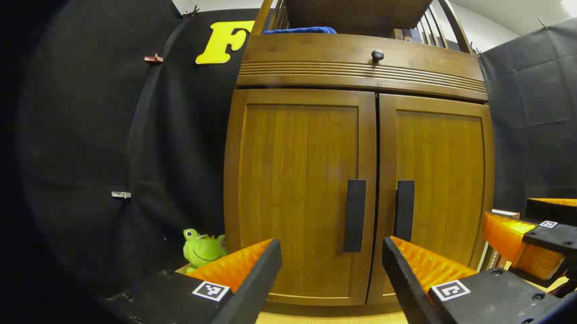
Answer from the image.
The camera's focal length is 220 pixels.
Input: From the camera's viewpoint, is the surface at 298,33 closer in than the fuzzy green plush frog near 202,247? (Y/N)
Output: Y
Input: Calculate the distance from the surface at 252,262 to the fuzzy green plush frog near 202,247.
Output: Around 45.6 cm
Input: How far off is the surface at 184,73 from whoever took this picture?
Output: Around 85.6 cm
